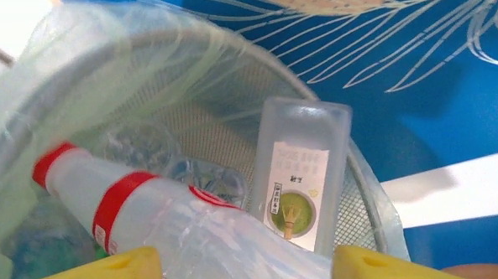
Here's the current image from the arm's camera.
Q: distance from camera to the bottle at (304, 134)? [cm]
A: 19.9
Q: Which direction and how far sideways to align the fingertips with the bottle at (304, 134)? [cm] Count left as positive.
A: -3.6
